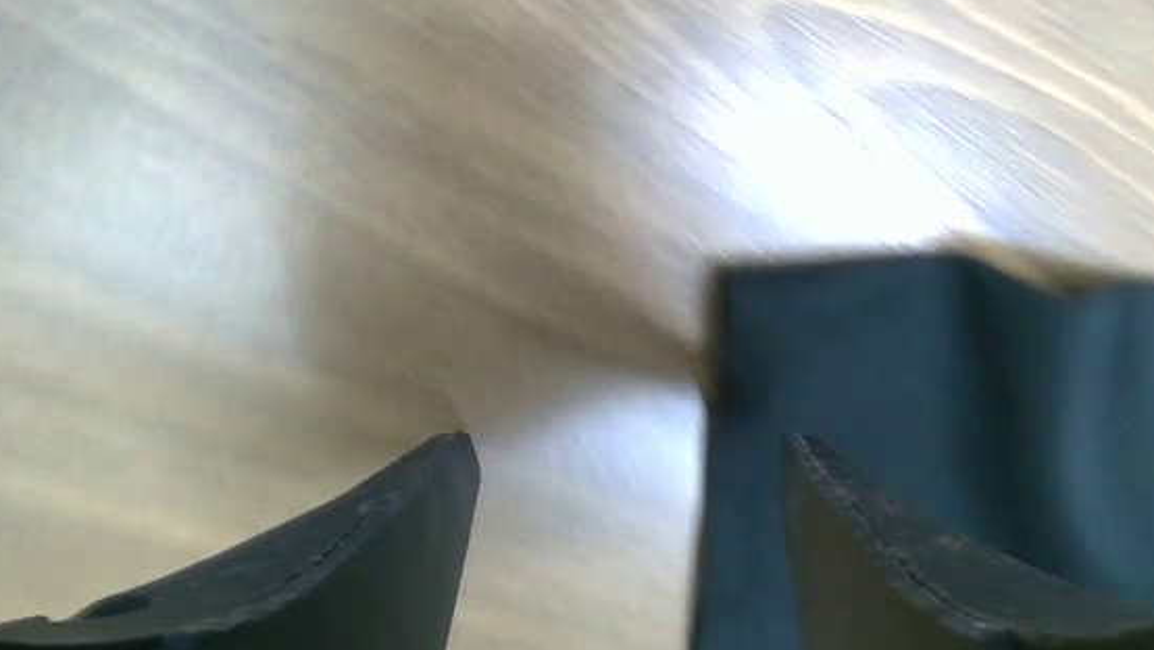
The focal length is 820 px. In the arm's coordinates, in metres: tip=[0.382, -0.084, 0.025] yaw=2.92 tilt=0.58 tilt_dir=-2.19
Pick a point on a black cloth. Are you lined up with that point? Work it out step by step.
Black cloth: at (1117, 434)
Going straight down, the gripper lands at: (613, 424)
Offset right in the image ≈ 0.121 m
Offset up in the image ≈ -0.017 m
Image right, in the arm's axes = (cos(yaw), sin(yaw)) = (cos(2.92), sin(2.92)) = (-0.976, 0.220)
Image up, in the arm's axes = (-sin(yaw), cos(yaw)) = (-0.220, -0.976)
Move = offset right × image right + offset up × image up = 0.121 × (-0.976, 0.220) + (-0.017) × (-0.220, -0.976) = (-0.114, 0.043) m
New position = tip + move = (0.382, -0.084) + (-0.114, 0.043) = (0.268, -0.041) m
Distance to move = √((-0.114)² + 0.043²) = 0.122 m
Lined up (within 0.02 m)? 0.122 ≥ 0.02, so no
